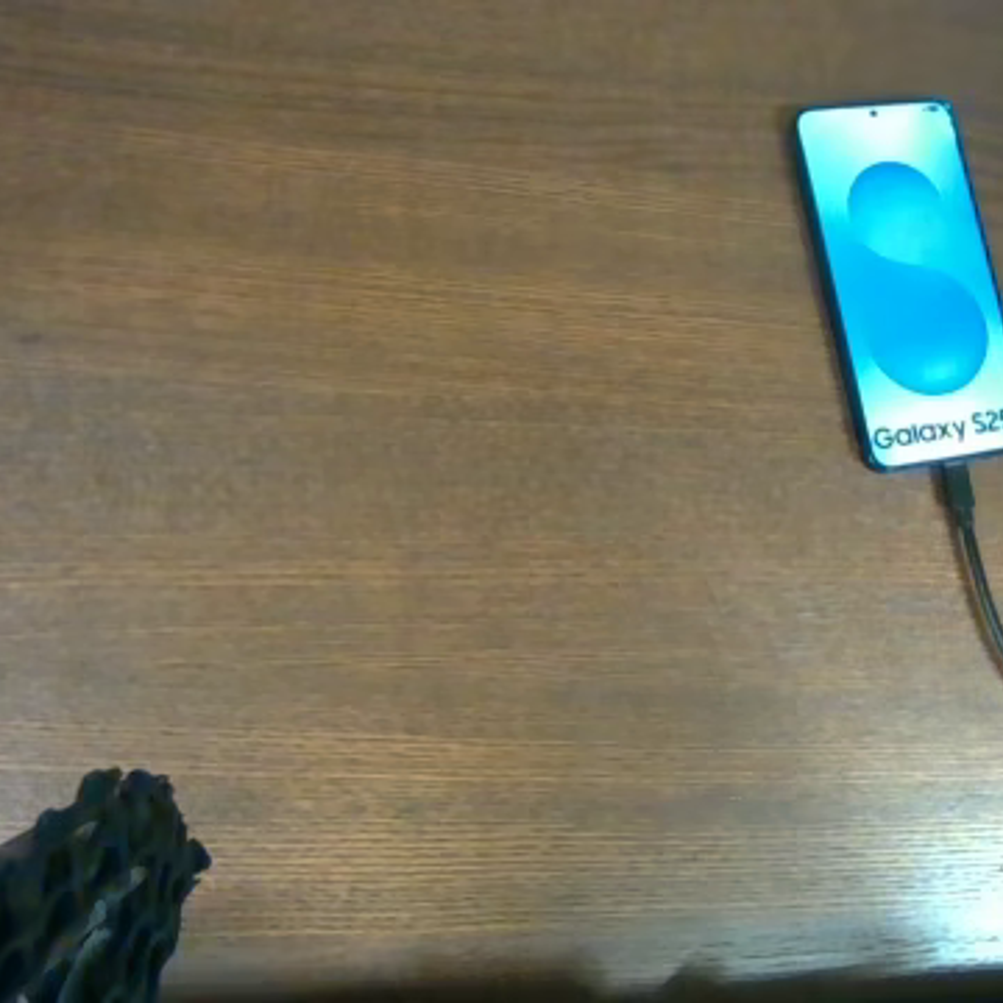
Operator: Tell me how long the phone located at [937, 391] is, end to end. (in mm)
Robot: Around 156 millimetres.
